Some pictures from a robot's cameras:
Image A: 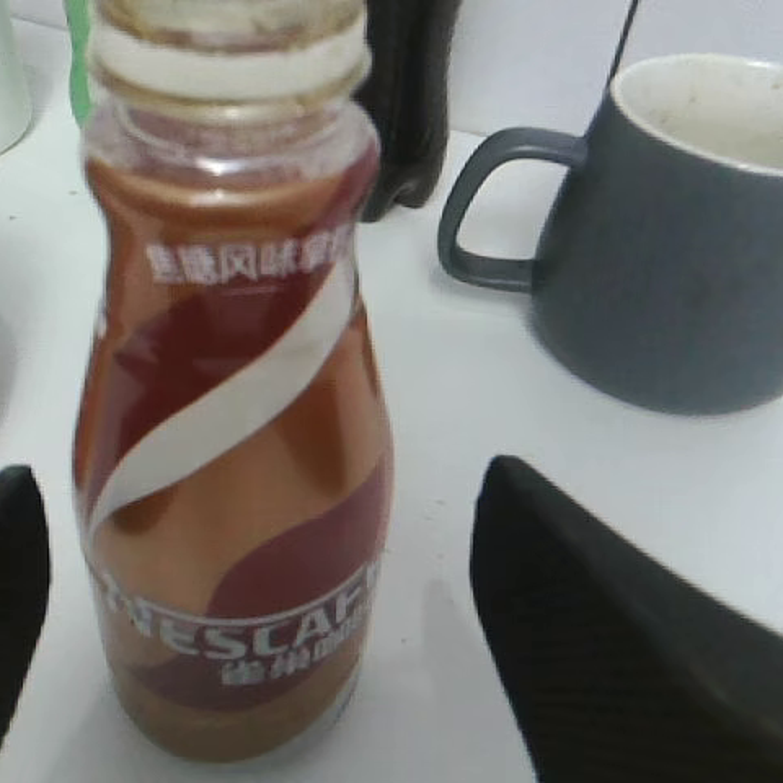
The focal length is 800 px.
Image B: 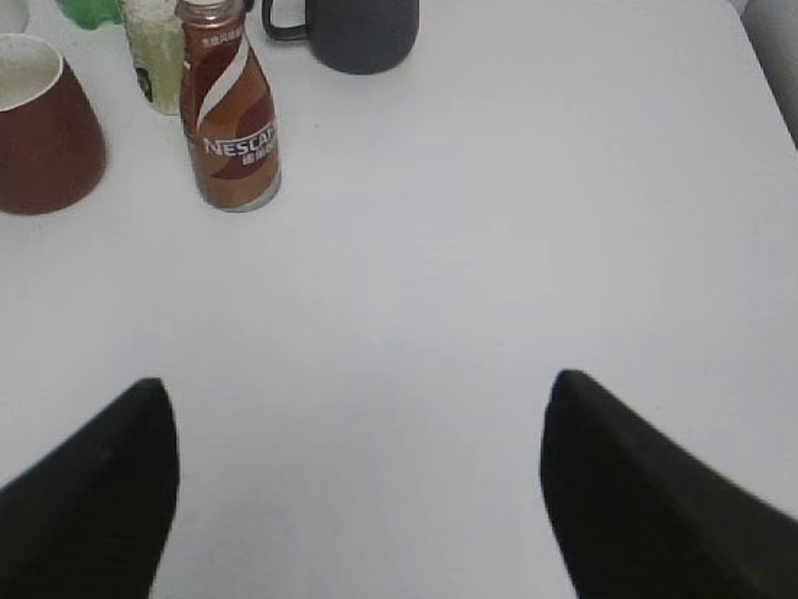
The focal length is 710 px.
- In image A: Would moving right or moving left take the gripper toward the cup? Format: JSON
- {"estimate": "right"}
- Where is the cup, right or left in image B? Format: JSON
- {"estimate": "left"}
